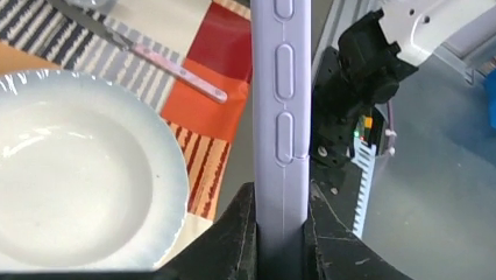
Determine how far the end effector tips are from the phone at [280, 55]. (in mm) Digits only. 67
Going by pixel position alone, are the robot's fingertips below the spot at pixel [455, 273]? no
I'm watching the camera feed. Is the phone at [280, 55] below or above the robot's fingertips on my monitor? above
